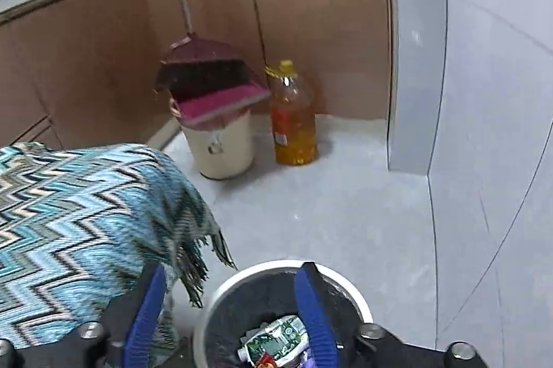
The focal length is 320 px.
What's the minimum gripper opening that fits around the oil bottle?
A: 10.2 cm
B: 14.8 cm
B: 14.8 cm
What's nearer the camera in this picture, the zigzag blanket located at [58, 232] or the oil bottle?
A: the zigzag blanket
B: the oil bottle
A: the zigzag blanket
